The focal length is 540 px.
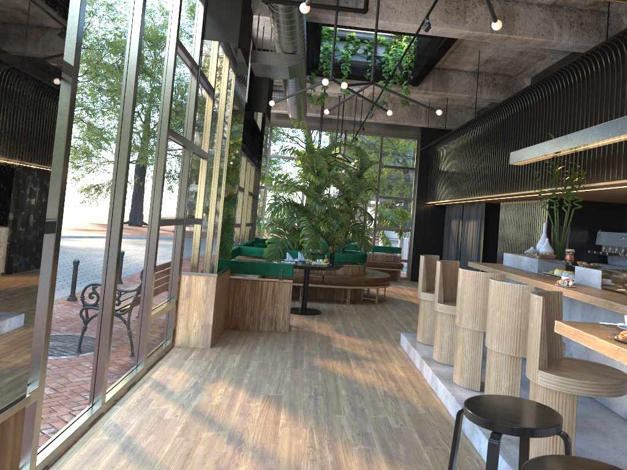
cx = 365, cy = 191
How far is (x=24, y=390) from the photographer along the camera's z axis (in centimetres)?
184

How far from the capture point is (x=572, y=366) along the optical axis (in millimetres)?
3154

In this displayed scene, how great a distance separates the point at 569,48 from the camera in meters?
7.29

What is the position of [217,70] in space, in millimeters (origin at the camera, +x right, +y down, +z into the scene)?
(-1596, -1311, 5866)

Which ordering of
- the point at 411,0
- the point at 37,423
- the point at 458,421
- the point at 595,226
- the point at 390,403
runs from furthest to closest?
the point at 595,226 > the point at 411,0 > the point at 390,403 > the point at 37,423 > the point at 458,421

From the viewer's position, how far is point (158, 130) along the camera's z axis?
4.72 m

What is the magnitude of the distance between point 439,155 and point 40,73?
462 inches

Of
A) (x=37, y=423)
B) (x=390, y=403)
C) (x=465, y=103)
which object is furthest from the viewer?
(x=465, y=103)

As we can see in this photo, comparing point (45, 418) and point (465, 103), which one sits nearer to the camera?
point (45, 418)

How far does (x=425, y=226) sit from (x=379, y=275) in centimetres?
435

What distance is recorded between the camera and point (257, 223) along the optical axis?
9999 mm

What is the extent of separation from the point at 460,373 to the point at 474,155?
6.32 m

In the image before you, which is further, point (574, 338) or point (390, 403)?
point (390, 403)

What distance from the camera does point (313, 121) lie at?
14116 mm

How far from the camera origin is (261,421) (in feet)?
12.6

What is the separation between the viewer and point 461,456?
11.5 feet

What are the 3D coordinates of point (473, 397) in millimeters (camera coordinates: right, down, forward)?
(492, 938, 2476)

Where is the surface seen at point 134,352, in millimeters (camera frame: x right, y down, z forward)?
(-1929, 1344, 4545)

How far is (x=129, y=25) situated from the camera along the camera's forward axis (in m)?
3.79

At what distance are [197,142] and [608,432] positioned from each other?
15.1 feet

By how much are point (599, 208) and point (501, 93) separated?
3160mm

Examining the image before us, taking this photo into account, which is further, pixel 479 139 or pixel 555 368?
pixel 479 139

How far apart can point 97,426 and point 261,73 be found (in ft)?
16.1
